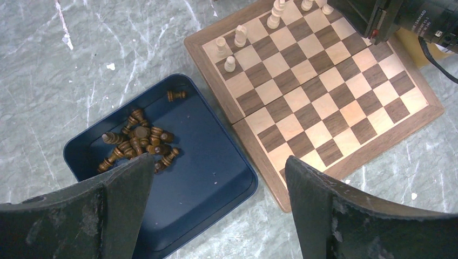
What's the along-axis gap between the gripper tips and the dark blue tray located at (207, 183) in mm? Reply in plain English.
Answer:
The along-axis distance from the fingertips to the dark blue tray works out to 74 millimeters.
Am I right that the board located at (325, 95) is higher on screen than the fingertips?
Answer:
Yes.
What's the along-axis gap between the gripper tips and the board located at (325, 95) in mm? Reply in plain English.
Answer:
The along-axis distance from the fingertips to the board works out to 174 millimeters.
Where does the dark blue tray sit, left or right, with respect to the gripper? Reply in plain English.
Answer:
The dark blue tray is positioned to the gripper's left.
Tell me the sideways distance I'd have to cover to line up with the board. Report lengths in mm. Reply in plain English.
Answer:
The left/right gap between the gripper fingers and the board measures 146 millimeters to the right.
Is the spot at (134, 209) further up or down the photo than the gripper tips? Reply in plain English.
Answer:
In the photo, the spot at (134, 209) appears further down.
